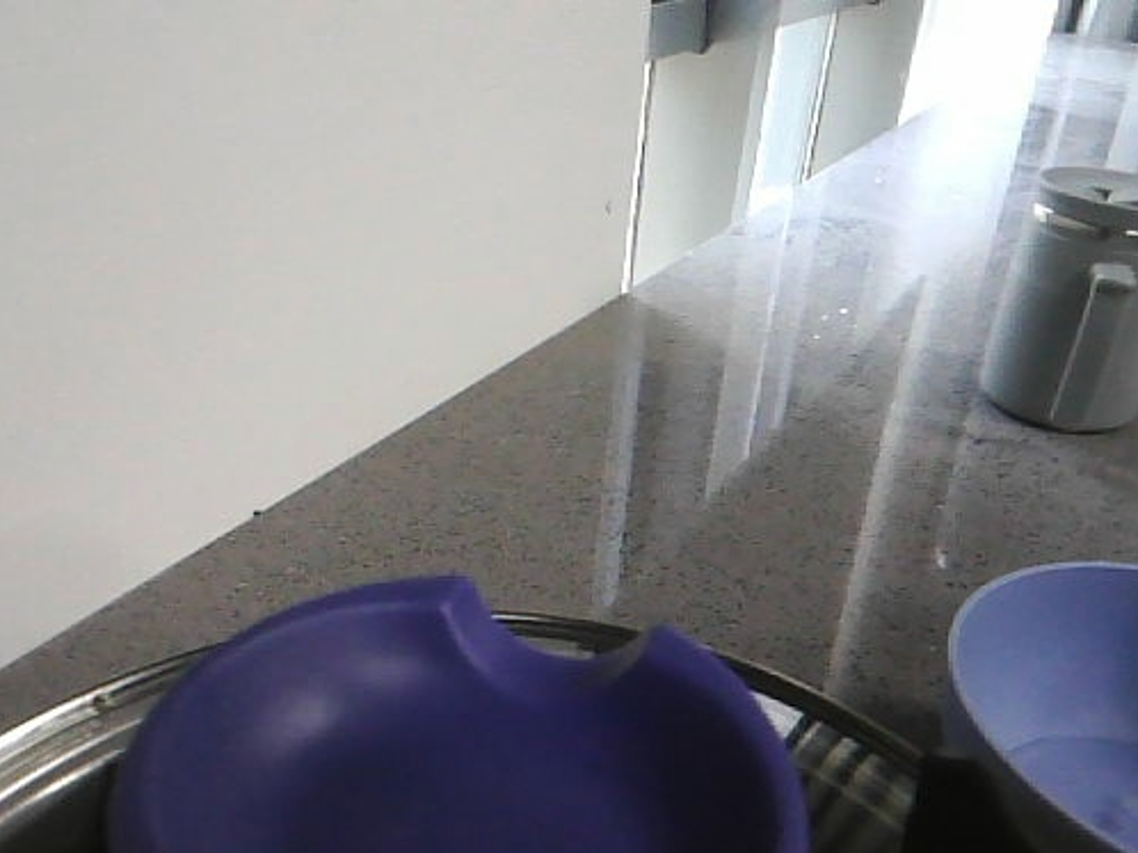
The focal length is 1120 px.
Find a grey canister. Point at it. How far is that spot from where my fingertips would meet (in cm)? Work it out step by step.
Where the fingertips would meet: pixel (561, 822), depth ≈ 11.6 cm
Grey canister: pixel (1104, 252), depth ≈ 56.0 cm
Ahead = object depth - fingertip depth = 56.0 - 11.6 = 44.4 cm
Right of the fingertips ≈ 26.6 cm
Down from the fingertips ≈ -15.6 cm
Total distance = sqrt(ahead^2 + right^2 + down^2) = sqrt(44.4^2 + 26.6^2 + (-15.6)^2) = 54.1 cm
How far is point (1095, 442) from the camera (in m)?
0.60
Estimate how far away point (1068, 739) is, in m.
0.39
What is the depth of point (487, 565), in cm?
45.9
